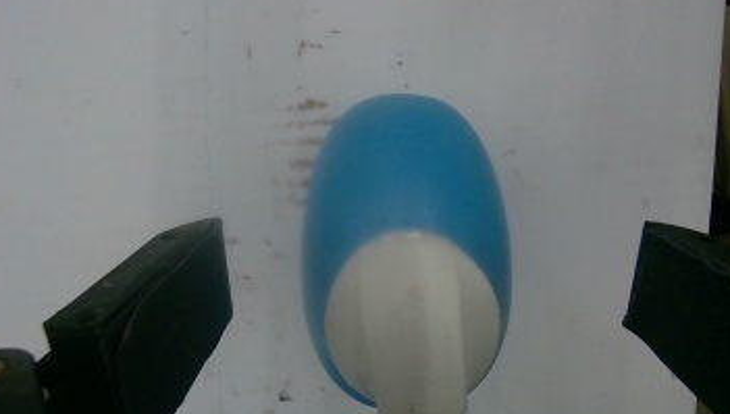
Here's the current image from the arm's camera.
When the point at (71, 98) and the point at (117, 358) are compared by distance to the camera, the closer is the point at (117, 358).
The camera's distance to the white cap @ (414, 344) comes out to 3.0 in.
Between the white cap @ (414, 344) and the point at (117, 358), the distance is 1.8 in.
